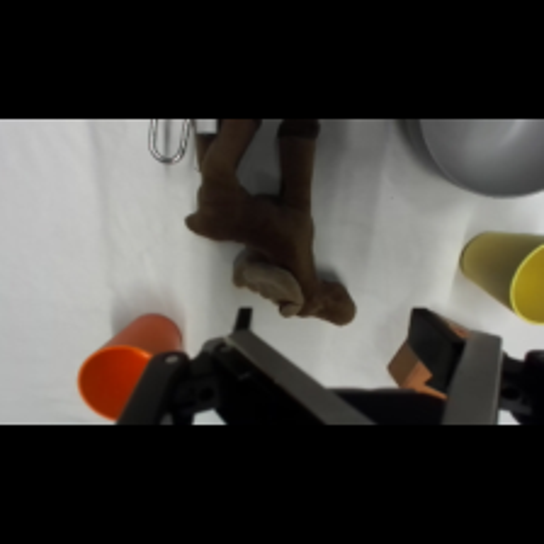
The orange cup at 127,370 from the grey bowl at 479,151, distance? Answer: roughly 424 millimetres
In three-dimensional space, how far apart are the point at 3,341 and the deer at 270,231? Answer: My estimate is 327 millimetres.
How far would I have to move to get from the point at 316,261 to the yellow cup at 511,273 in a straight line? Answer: Estimated: 172 millimetres.
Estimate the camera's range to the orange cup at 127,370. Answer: Estimated at 318 millimetres.
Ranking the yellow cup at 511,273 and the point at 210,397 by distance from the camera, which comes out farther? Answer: The yellow cup at 511,273, by depth.
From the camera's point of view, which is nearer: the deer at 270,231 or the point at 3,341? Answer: The deer at 270,231 is nearer.
